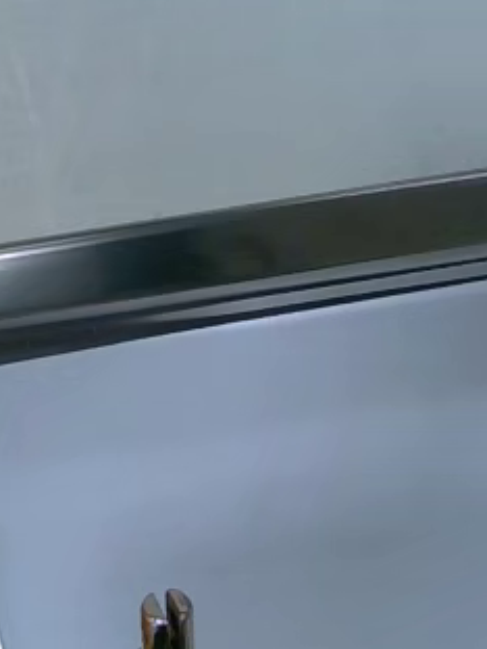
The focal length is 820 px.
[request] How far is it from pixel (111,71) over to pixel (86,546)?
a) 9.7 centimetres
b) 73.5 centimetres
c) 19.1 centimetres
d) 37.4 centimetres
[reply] a
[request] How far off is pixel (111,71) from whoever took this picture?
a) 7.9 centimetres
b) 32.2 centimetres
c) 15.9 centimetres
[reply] c
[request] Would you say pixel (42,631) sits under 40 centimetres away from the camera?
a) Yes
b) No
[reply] a
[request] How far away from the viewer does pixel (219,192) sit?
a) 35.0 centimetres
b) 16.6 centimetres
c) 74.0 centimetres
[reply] b
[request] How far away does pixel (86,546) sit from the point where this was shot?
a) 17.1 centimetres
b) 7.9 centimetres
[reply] a
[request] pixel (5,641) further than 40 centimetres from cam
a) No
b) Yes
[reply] a
